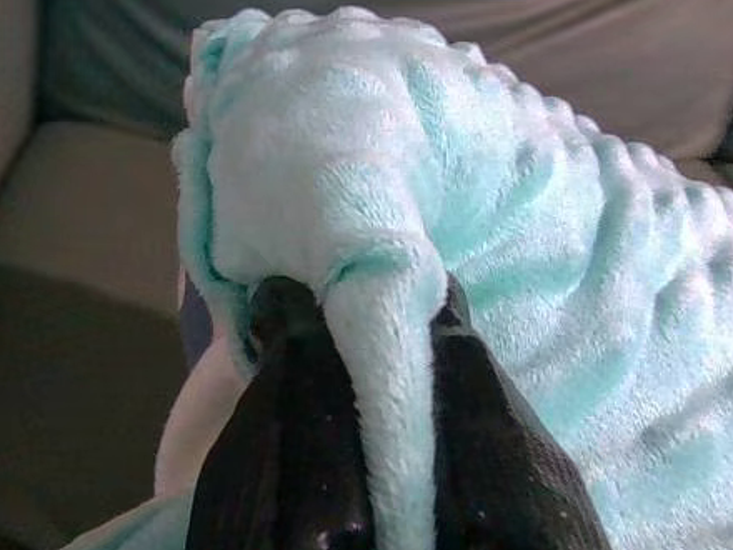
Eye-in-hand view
The camera sees the spot at column 270, row 455 at a depth of 61 millimeters.
The estimated distance from the spot at column 670, row 457 to the spot at column 408, row 460 is 68 millimeters.
The direct distance between the spot at column 692, row 54 and the spot at column 660, row 382 works out to 441 millimeters.
For the spot at column 408, row 460 versus the spot at column 670, row 457, closer to the camera is the spot at column 408, row 460.
From the viewpoint of this photo, the spot at column 185, row 247 is 112 millimeters away.
